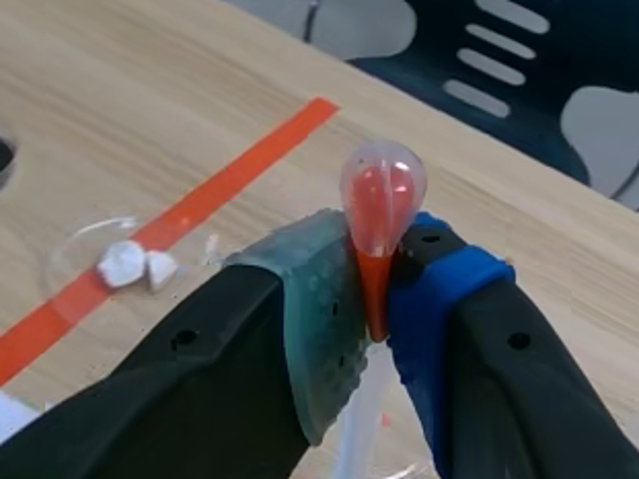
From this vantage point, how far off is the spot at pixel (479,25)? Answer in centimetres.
approximately 113.2 cm
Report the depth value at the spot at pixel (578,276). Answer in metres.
approximately 0.513 m
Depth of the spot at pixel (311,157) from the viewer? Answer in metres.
approximately 0.543 m
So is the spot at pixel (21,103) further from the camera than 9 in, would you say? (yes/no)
yes
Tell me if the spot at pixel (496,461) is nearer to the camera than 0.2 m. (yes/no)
yes
